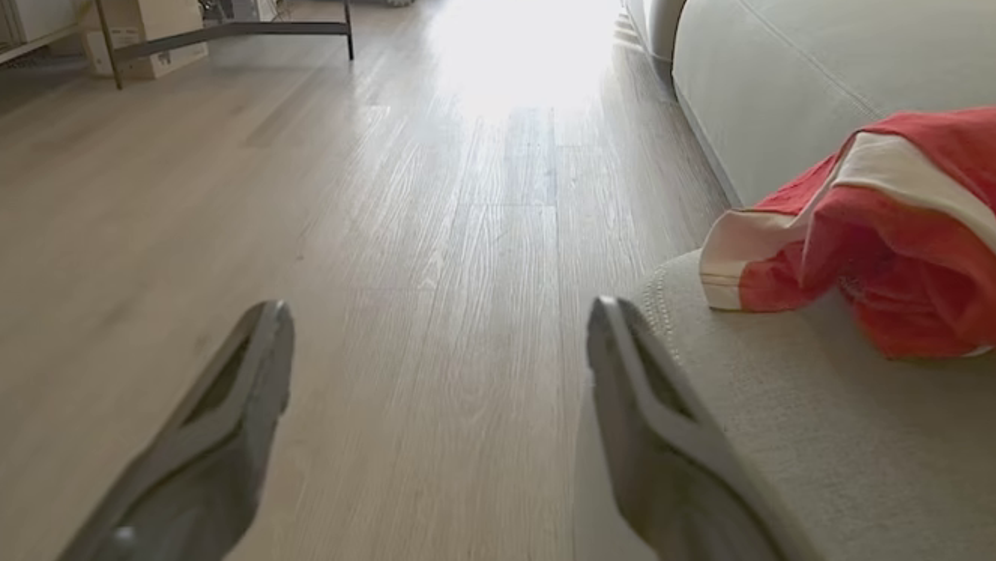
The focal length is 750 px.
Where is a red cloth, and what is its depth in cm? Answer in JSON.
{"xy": [980, 250], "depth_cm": 28.0}
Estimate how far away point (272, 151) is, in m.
1.72
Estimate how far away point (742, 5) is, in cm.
122.5
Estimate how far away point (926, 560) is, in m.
0.27
